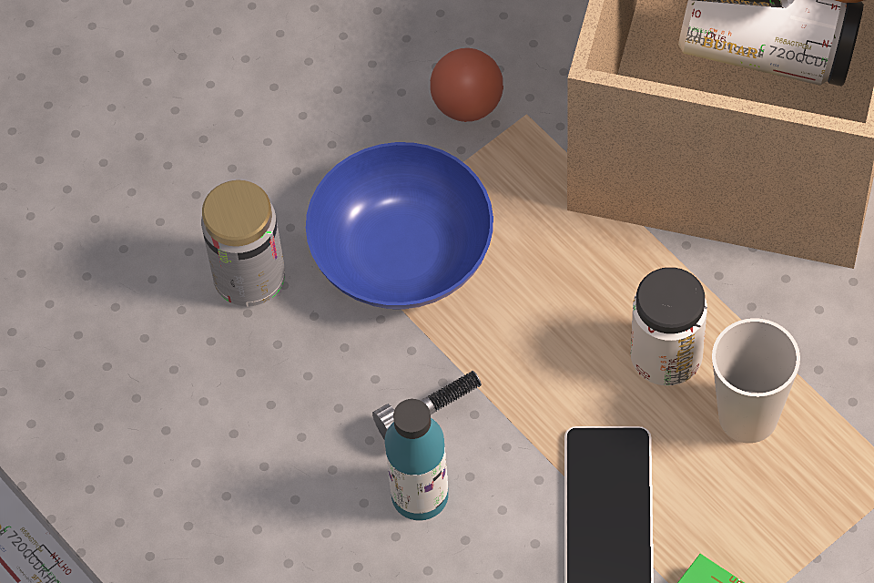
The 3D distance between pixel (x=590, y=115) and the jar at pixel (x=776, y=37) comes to twenty centimetres.
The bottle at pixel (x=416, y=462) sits two hundred thirty-seven centimetres from the camera.
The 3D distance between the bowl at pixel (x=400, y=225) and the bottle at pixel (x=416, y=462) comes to thirty centimetres.
